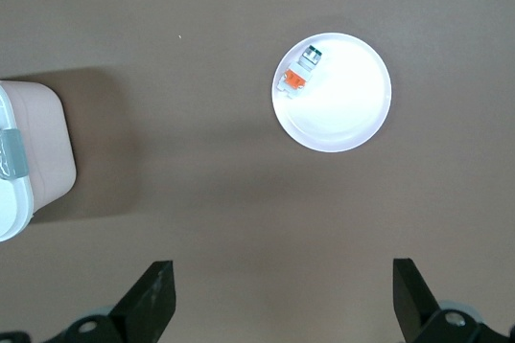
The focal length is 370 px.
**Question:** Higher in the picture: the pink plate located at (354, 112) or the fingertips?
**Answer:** the pink plate located at (354, 112)

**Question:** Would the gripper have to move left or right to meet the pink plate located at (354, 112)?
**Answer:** right

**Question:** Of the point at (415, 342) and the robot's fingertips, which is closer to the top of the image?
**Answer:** the robot's fingertips

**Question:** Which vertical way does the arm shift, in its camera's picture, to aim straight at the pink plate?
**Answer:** up

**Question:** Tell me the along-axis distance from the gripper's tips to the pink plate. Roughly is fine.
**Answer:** about 44 cm

